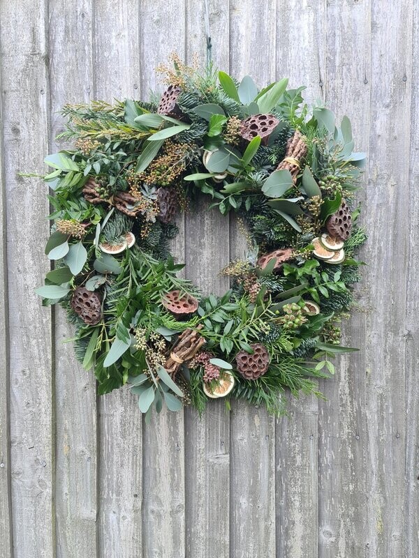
Side to side, the width of the brown seed pod @ <253, 362> is about 54 mm.
Side to side, the width of the circular wreath @ <140, 227> is about 500 mm.
